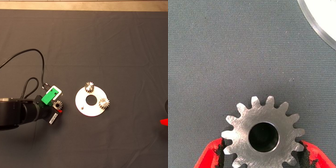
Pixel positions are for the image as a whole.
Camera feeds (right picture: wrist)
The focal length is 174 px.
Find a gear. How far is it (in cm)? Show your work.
Position in the image: (263, 137)
Endpoints: (232, 166), (286, 115)
Apparent size = sqrt((286 - 232)^2 + (166 - 115)^2) = 74 px
Actual size ≈ 4.0 cm
Depth = focal length * actual size / apparent size = 174 * 4.0 / 74 = 9.4 cm
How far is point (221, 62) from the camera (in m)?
0.109
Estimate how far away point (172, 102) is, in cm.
10.6
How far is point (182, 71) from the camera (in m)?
0.108
